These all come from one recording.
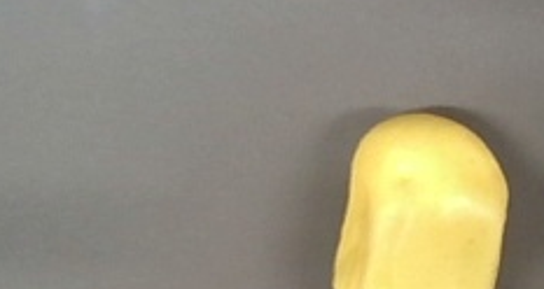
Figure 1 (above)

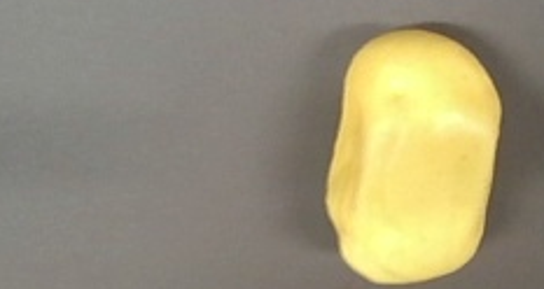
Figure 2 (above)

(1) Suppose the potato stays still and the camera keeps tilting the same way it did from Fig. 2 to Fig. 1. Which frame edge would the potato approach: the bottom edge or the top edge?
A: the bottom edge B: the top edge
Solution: A: the bottom edge
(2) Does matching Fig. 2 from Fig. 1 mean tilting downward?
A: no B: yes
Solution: B: yes
